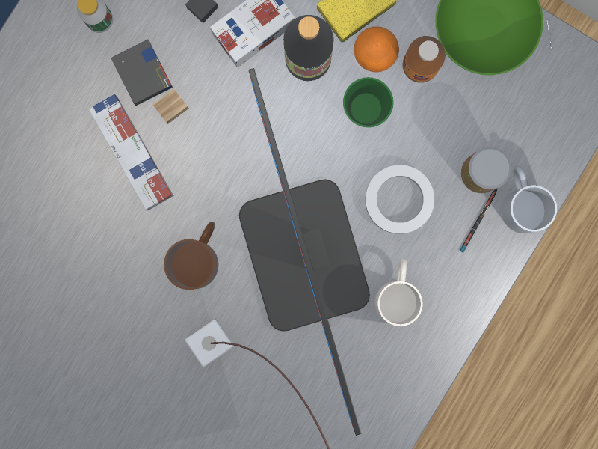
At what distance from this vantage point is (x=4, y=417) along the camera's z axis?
2382 mm

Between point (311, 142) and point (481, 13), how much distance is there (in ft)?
1.144

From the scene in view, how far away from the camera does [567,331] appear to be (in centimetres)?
329.8

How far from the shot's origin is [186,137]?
2.397 m

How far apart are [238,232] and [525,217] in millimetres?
469

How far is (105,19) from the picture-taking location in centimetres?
233.0

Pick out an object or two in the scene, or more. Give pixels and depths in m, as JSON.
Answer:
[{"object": "bowl", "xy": [489, 33], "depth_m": 2.397}, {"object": "bottle", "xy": [95, 15], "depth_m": 2.292}]

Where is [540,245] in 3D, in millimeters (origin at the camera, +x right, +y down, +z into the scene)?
(543, 48, 3305)

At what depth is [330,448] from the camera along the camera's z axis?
7.805 feet

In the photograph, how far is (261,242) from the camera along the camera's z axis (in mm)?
2381

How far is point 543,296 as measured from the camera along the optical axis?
3.301 metres

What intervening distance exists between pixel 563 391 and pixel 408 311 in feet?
3.378

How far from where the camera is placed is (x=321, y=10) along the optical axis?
236.3 centimetres

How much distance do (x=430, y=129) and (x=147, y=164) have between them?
463 mm

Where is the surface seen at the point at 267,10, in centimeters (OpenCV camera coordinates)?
(-5.1, -34.1, 233.3)
